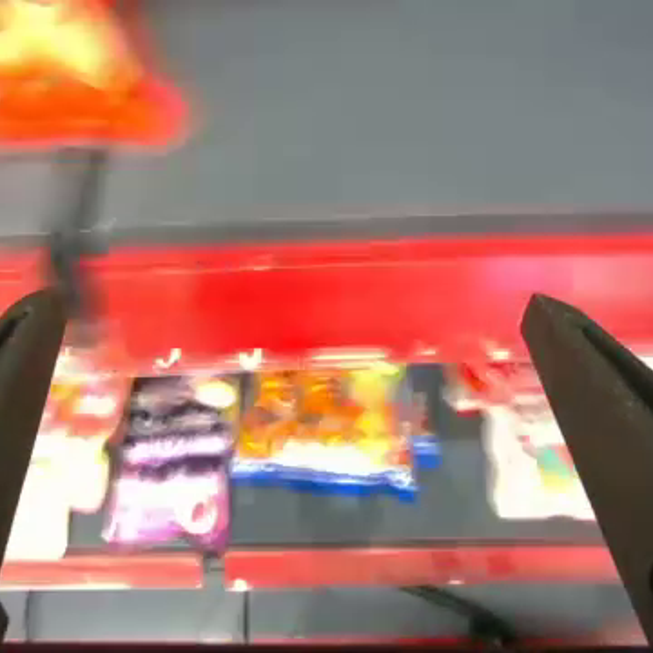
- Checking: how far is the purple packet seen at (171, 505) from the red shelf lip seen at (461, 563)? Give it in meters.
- 0.238 meters.
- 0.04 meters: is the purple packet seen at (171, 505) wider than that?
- Yes.
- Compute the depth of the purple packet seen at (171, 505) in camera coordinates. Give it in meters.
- 0.487 meters.
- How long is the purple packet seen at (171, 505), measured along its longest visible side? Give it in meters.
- 0.098 meters.
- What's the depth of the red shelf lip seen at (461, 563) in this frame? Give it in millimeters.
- 477 millimeters.
